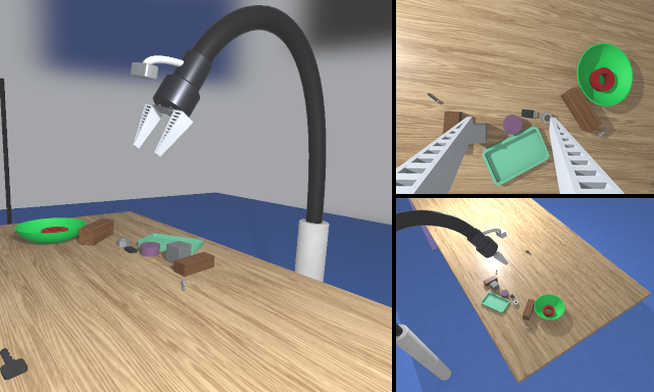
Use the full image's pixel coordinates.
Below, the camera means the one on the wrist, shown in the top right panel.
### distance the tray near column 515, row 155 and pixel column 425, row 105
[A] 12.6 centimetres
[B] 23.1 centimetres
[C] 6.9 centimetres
B

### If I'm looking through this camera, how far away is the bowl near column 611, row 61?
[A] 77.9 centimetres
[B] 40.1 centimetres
B

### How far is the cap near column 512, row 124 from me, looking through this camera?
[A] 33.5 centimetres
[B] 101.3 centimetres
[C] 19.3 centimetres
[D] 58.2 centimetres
A

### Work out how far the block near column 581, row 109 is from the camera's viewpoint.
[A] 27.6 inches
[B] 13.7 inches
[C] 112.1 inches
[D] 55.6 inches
B

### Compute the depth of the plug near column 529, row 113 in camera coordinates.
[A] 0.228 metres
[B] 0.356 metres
B

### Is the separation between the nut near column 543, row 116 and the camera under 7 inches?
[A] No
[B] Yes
A

